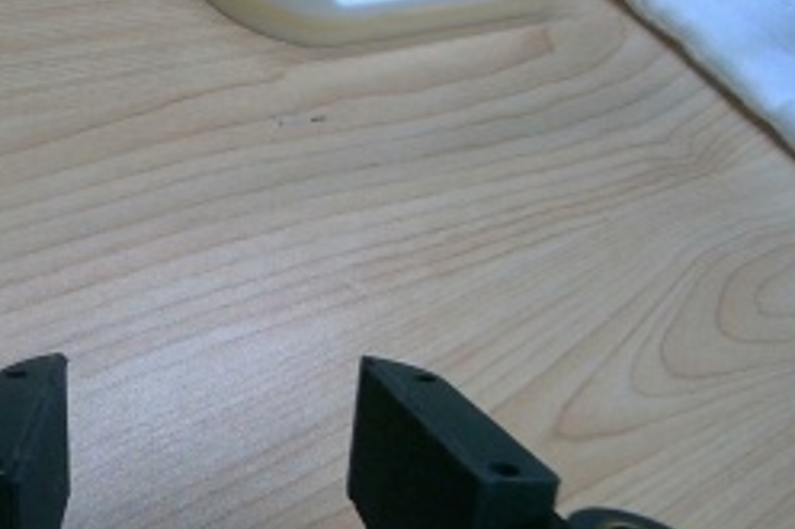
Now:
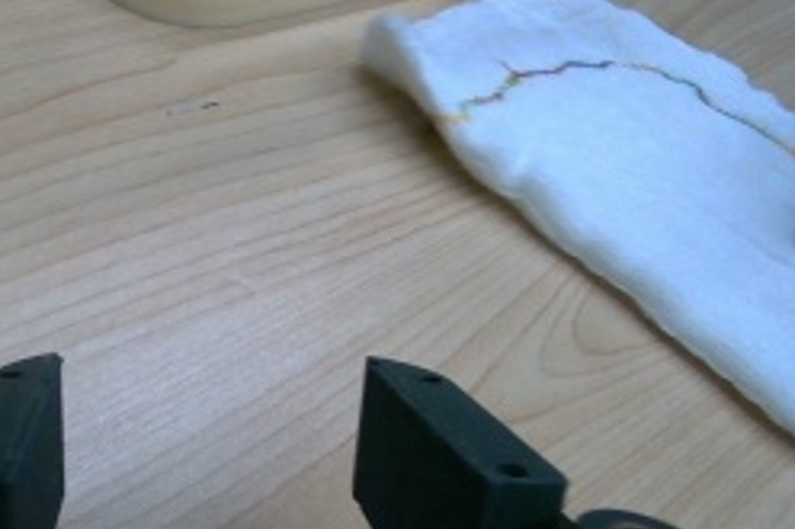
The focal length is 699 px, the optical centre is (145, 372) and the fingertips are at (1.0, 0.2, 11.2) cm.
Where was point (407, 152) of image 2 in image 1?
[500, 175]
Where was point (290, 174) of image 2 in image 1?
[393, 189]
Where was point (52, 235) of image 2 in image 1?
[180, 230]
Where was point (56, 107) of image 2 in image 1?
[178, 110]
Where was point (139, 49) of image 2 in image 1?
[251, 61]
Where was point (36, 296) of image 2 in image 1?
[170, 285]
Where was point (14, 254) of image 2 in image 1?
[146, 245]
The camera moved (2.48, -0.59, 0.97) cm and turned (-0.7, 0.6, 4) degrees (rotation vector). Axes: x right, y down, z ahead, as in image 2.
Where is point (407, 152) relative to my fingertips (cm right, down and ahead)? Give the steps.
Same point in image 1: (500, 175)
Lens distortion: small
Corrected for the turn = (500, 175) rotated by (0.7, -0.6, -4) degrees = (477, 143)
Parallax in x = 477 - 407 = 70 px
Pixels from centre = 477 - 145 = 332 px
Depth = (focal length · move right - pixels from centre · move ahead) / parallax = (699 · 2.48 - 332 · 0.97) / 70 = (1733.52 - 322.04) / 70 = 1411.48 / 70 = 20.2 cm
Right of the camera = (x - centre x) · depth / focal length = (407 - 145) · 20.2 / 699 = 7.6 cm
Down from the camera = (y - centre y) · depth / focal length = (152 - 372) · 20.2 / 699 = -6.4 cm
From the fingertips = (right, down, depth) - fingertips = (7.6, -6.4, 20.2) - (1.0, 0.2, 11.2) = (6.6, -6.6, 9.0) cm
Would the fingertips close on that exact spot? no
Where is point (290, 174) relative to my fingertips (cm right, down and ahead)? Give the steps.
Same point in image 1: (393, 189)
Lens distortion: small
Corrected for the turn = (393, 189) rotated by (0.7, -0.6, -4) degrees = (372, 164)
Parallax in x = 372 - 290 = 82 px
Pixels from centre = 372 - 145 = 227 px
Depth = (focal length · move right - pixels from centre · move ahead) / parallax = (699 · 2.48 - 227 · 0.97) / 82 = (1733.52 - 220.19) / 82 = 1513.33 / 82 = 18.5 cm
Right of the camera = (x - centre x) · depth / focal length = (290 - 145) · 18.5 / 699 = 3.8 cm
Down from the camera = (y - centre y) · depth / focal length = (174 - 372) · 18.5 / 699 = -5.2 cm
From the fingertips = (right, down, depth) - fingertips = (3.8, -5.2, 18.5) - (1.0, 0.2, 11.2) = (2.8, -5.4, 7.3) cm
Would the fingertips close on that exact spot? no
